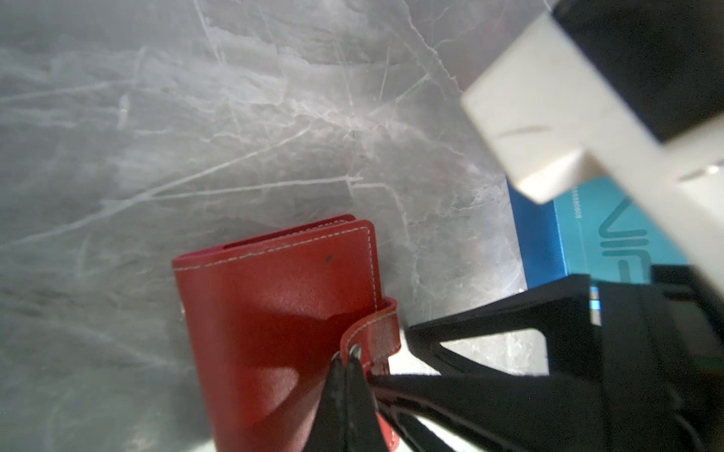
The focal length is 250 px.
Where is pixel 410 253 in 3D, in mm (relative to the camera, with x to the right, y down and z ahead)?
(32, 13, 135)

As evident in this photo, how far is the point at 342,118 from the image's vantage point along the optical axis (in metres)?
0.120

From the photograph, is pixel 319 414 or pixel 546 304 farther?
pixel 546 304

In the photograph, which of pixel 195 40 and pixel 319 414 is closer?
pixel 319 414

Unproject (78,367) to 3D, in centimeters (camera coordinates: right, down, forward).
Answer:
(-8.7, 4.2, 8.0)

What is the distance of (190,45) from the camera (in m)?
0.095

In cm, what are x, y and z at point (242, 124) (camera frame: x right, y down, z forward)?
(-4.3, -3.9, 10.2)

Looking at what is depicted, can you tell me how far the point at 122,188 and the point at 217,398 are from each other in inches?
2.84

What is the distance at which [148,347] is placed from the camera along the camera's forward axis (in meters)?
0.088

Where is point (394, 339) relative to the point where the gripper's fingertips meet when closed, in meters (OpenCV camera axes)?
(0.020, -0.007, 0.012)

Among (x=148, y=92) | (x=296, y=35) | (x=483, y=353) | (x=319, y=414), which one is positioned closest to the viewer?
(x=319, y=414)

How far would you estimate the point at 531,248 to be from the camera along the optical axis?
169 mm

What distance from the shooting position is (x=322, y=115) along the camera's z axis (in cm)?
11.6

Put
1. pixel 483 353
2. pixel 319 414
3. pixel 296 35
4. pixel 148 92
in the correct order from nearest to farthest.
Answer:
pixel 319 414 → pixel 148 92 → pixel 296 35 → pixel 483 353

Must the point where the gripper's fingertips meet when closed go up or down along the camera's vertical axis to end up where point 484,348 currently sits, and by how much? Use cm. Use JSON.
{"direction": "down", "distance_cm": 2.1}

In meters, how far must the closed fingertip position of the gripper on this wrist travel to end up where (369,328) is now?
0.017

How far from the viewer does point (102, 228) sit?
0.084m

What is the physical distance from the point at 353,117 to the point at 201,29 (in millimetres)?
68

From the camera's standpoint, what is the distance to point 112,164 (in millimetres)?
85

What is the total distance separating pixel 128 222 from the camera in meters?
0.086

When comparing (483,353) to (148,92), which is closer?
(148,92)

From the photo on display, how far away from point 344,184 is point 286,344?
6.9 cm

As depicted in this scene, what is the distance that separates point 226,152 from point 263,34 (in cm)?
5.0

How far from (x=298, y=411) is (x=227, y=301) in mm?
45

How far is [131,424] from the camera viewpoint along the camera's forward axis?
0.086m

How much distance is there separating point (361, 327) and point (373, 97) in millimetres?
102

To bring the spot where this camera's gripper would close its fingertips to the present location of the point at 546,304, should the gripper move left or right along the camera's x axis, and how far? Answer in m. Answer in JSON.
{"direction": "right", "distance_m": 0.077}
